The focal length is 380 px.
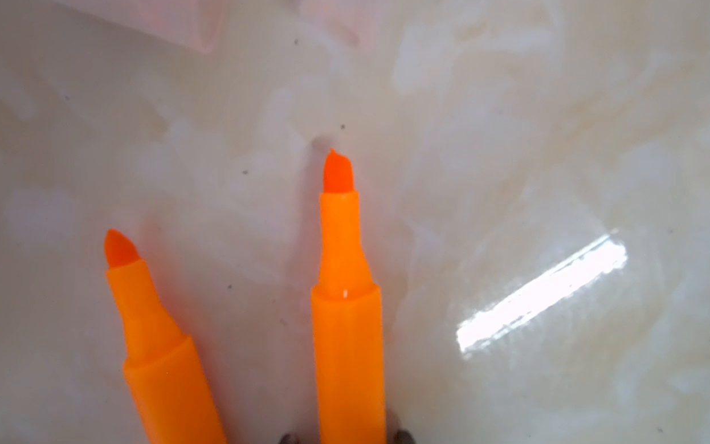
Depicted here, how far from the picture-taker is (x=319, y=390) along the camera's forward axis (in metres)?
0.081

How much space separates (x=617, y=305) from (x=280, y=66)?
0.088 metres

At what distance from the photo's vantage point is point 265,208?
0.270 ft

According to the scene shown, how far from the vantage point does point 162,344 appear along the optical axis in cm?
7.9

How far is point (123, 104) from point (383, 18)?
5.5 centimetres

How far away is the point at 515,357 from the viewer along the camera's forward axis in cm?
8.9

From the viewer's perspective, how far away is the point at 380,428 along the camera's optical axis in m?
0.081

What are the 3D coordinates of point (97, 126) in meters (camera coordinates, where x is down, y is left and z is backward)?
(-0.018, 0.054, -0.079)

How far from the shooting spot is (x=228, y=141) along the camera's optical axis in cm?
8.0

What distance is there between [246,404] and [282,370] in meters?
0.012

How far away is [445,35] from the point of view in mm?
77

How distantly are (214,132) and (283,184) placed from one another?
1.7 centimetres

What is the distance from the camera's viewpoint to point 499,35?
0.253 feet

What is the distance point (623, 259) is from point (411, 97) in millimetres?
57

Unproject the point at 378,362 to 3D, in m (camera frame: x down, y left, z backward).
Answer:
(0.028, -0.005, -0.080)

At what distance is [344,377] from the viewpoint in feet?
0.252

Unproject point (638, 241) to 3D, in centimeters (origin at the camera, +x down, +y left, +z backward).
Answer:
(0.4, -6.1, -8.5)

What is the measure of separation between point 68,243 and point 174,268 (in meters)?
0.024
